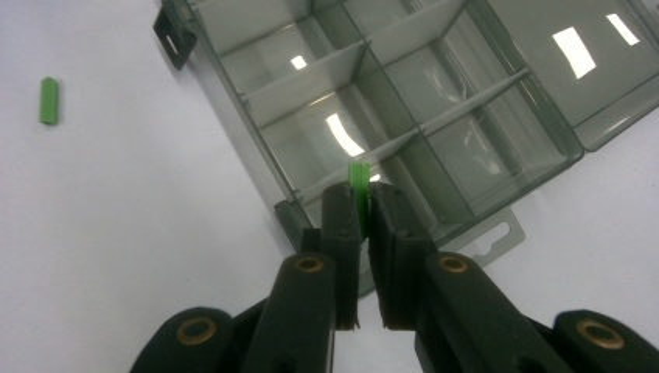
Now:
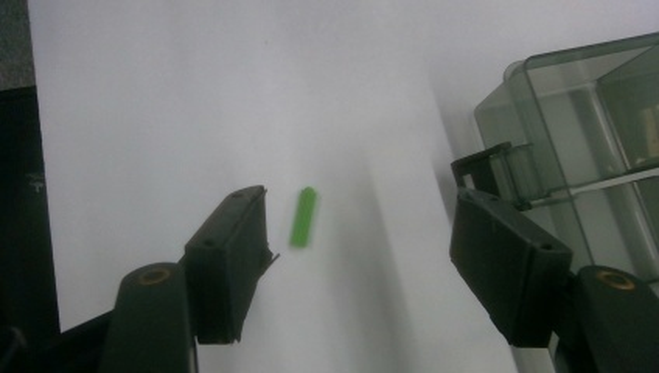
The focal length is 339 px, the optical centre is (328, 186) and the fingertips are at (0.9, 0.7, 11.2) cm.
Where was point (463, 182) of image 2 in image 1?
[169, 44]
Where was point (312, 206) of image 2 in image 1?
[57, 93]
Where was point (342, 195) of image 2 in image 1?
[82, 78]
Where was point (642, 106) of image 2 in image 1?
out of view
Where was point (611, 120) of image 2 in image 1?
out of view
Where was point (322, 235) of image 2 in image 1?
[72, 111]
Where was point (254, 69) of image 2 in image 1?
out of view
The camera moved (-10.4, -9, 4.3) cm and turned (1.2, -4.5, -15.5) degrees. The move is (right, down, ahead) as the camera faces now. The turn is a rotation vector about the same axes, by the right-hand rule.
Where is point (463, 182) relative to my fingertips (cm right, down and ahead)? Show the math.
Same point in image 1: (169, 44)
Lens distortion: small
With the camera's turn undone = (169, 44) rotated by (-1.2, 4.5, 15.5) degrees = (242, 24)
Disparity in x = 242 − 463 = -221 px
Pixels from centre = 242 − 328 = -86 px
Depth = (focal length × move right − pixels from centre × move ahead) ÷ disparity = (339 × (-10.4) − (-86) × 4.3) ÷ (-221) = (-3525.6 − (-369.8)) ÷ (-221) = -3155.8 ÷ (-221) = 14.3 cm
Right of the camera = (x − centre x) × depth ÷ focal length = (463 − 328) × 14.3 ÷ 339 = 5.7 cm
Down from the camera = (y − centre y) × depth ÷ focal length = (182 − 186) × 14.3 ÷ 339 = -0.2 cm
From the fingertips = (right, down, depth) − fingertips = (5.7, -0.2, 14.3) − (0.9, 0.7, 11.2) = (4.8, -0.9, 3.1) cm
Between the fingers? no
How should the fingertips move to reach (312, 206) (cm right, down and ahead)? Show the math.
Same point in image 1: (57, 93)
Lens distortion: small
With the camera's turn undone = (57, 93) rotated by (-1.2, 4.5, 15.5) degrees = (130, 44)
Disparity in x = 130 − 312 = -182 px
Pixels from centre = 130 − 328 = -198 px
Depth = (focal length × move right − pixels from centre × move ahead) ÷ disparity = (339 × (-10.4) − (-198) × 4.3) ÷ (-182) = (-3525.6 − (-851.4)) ÷ (-182) = -2674.2 ÷ (-182) = 14.7 cm
Right of the camera = (x − centre x) × depth ÷ focal length = (312 − 328) × 14.7 ÷ 339 = -0.7 cm
Down from the camera = (y − centre y) × depth ÷ focal length = (206 − 186) × 14.7 ÷ 339 = 0.9 cm
From the fingertips = (right, down, depth) − fingertips = (-0.7, 0.9, 14.7) − (0.9, 0.7, 11.2) = (-1.6, 0.2, 3.5) cm
Between the fingers? no
